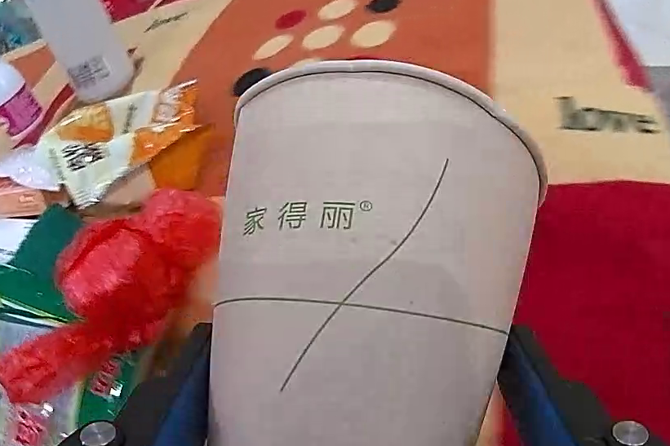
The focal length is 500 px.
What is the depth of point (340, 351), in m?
0.082
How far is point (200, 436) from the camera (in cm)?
9.1
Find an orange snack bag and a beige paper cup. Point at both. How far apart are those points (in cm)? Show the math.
Orange snack bag: pixel (130, 141), depth ≈ 25.5 cm
Beige paper cup: pixel (366, 271), depth ≈ 8.7 cm
Offset across the image ≈ 13.3 cm
Depth offset = 25.5 - 8.7 = 16.8 cm
Distance = √(offset across the image² + depth offset²) = √(13.3² + 16.8²) = 21.4 cm
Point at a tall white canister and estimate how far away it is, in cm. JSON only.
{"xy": [77, 27], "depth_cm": 37.6}
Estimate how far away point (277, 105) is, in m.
0.111
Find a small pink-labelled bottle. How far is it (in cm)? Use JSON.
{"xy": [7, 92], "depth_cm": 40.3}
